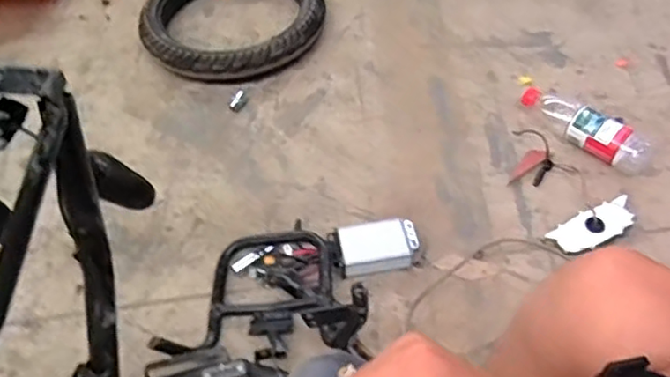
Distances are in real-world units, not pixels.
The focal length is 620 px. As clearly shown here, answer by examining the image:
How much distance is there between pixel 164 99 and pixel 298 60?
0.865ft

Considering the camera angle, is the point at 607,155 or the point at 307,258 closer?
the point at 307,258

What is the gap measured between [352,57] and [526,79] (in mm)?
329

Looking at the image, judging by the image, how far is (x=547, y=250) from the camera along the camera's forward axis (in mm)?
909

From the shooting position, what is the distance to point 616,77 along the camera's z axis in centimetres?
114.8

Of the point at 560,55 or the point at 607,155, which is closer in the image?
the point at 607,155

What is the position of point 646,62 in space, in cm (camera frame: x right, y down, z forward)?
(58.6, -23.6, 116.6)

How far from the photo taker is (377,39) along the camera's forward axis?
123.1cm

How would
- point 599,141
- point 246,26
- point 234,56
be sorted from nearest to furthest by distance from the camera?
point 599,141
point 234,56
point 246,26

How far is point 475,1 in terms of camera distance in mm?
1304

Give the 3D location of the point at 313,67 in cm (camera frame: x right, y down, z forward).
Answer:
(-4.1, -23.2, 118.9)

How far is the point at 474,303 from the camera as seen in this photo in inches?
33.90

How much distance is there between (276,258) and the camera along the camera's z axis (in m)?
0.90

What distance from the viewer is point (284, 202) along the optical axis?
3.279ft

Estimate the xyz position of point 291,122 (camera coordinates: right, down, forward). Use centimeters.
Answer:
(-7.8, -11.7, 110.5)

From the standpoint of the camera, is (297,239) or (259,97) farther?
(259,97)

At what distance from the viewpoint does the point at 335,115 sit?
110.9cm

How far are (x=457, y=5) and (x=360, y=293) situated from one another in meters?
0.83

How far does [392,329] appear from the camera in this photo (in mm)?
849

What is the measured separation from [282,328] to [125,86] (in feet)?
1.94

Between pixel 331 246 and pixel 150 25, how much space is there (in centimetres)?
60.7

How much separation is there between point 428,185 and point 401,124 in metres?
0.14

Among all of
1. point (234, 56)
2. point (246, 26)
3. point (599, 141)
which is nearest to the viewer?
point (599, 141)
